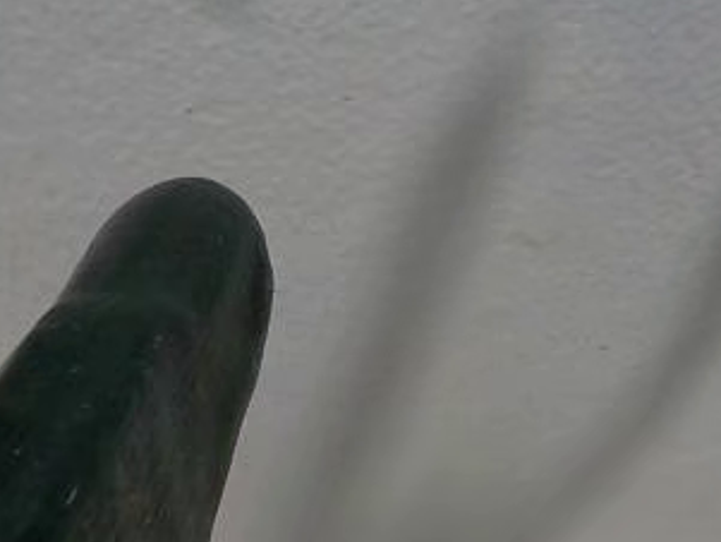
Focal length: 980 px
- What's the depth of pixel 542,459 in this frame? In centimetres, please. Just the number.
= 31.7
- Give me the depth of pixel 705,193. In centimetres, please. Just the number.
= 23.9
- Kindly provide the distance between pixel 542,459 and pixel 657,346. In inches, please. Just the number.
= 2.3
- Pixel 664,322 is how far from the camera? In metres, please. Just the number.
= 0.276
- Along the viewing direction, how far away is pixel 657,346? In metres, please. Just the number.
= 0.284
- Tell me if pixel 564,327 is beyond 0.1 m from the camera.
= yep
